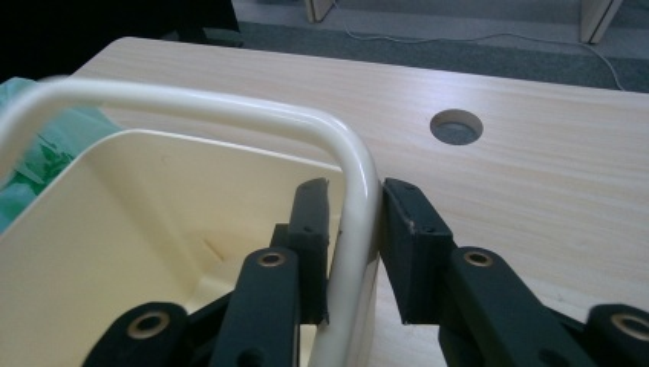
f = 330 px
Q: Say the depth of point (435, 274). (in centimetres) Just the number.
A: 7.4
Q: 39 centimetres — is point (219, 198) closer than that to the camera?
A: yep
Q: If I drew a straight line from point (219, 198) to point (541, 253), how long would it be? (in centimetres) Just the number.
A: 23.2
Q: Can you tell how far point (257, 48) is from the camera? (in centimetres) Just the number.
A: 162.4
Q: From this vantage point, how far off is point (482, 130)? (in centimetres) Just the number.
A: 32.3
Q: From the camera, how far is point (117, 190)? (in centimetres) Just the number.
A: 18.2
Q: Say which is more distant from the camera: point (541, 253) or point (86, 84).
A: point (541, 253)
